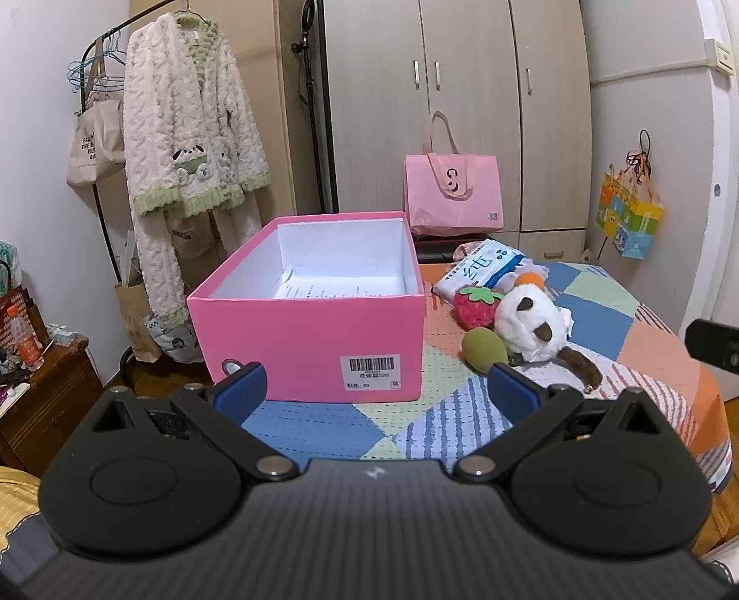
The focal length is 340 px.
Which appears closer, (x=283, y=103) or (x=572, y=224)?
(x=283, y=103)

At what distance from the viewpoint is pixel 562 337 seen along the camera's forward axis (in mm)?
315

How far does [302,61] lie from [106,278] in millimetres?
1229

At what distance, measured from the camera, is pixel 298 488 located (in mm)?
50

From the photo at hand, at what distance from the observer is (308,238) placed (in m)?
0.54

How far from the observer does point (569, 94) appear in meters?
1.03

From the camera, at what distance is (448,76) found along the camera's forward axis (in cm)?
100.9

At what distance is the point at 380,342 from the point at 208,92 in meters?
1.01

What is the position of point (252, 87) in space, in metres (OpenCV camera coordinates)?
(-0.453, -0.739, 1.083)

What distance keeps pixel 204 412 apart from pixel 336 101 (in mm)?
1161

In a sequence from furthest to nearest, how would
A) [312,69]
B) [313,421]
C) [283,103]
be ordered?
[312,69]
[283,103]
[313,421]

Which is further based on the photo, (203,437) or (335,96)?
(335,96)

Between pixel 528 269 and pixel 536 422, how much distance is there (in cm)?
42.3

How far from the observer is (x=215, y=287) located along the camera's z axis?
33.9 cm

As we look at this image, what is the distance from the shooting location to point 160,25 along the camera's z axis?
1.968 ft

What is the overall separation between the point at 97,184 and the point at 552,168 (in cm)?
180.0

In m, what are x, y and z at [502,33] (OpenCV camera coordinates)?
(0.466, -0.909, 0.935)

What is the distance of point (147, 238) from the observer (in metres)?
0.77

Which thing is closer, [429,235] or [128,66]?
[128,66]

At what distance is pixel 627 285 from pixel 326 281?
110.7 centimetres

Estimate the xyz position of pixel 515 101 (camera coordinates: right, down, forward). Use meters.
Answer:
(0.516, -0.665, 1.046)

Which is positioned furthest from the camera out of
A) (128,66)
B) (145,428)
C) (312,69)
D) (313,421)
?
(312,69)

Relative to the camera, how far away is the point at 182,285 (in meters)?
0.90
